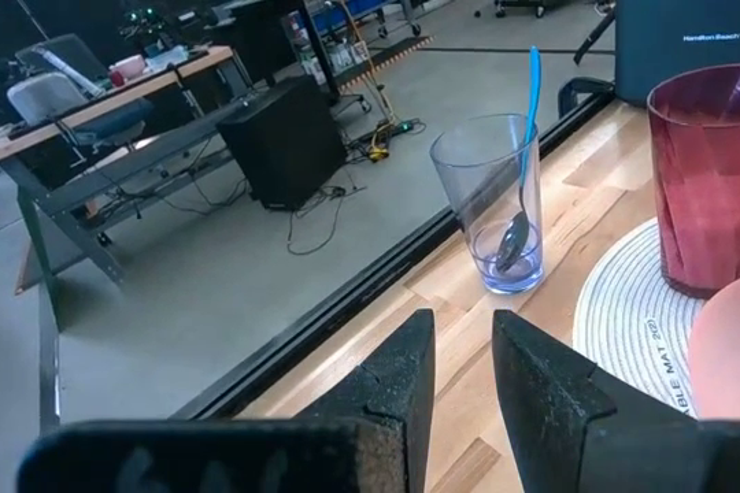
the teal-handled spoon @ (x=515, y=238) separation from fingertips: 11.0 inches
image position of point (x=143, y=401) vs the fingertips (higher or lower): lower
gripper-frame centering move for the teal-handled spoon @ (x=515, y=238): right: 2.7 inches and down: 2.5 inches
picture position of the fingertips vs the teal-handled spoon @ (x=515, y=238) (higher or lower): lower
